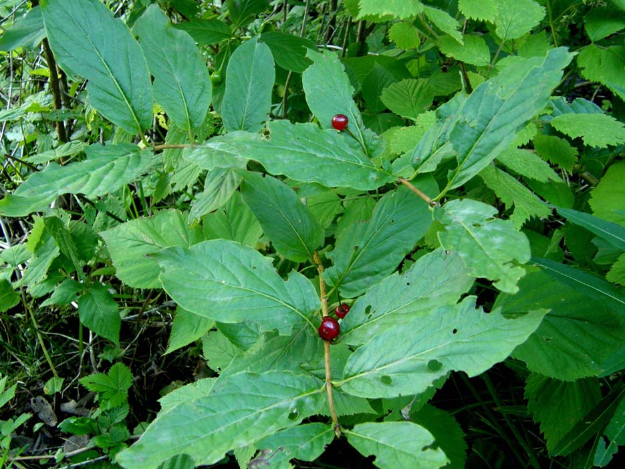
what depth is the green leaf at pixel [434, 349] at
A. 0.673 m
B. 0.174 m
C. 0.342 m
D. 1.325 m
C
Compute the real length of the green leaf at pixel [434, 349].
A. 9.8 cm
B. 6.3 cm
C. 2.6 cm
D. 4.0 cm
A
